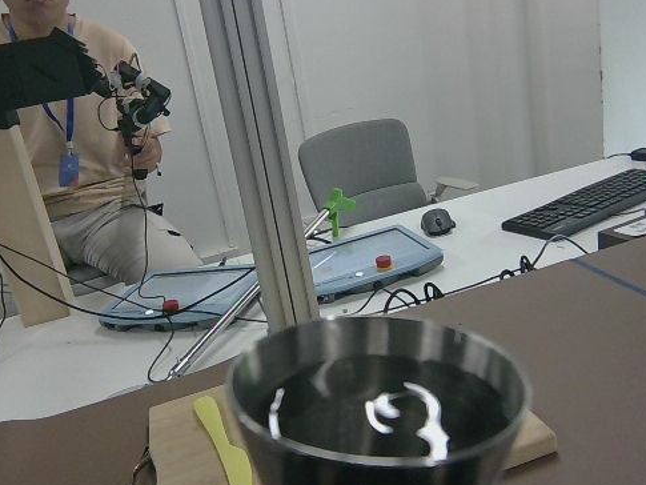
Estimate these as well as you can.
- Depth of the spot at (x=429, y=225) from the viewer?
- 53.8 in
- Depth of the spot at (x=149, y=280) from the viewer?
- 51.1 in
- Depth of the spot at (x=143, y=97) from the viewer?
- 49.8 in
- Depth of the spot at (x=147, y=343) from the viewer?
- 43.0 in
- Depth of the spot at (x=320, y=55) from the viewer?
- 104.0 in
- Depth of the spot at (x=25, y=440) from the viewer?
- 26.3 in
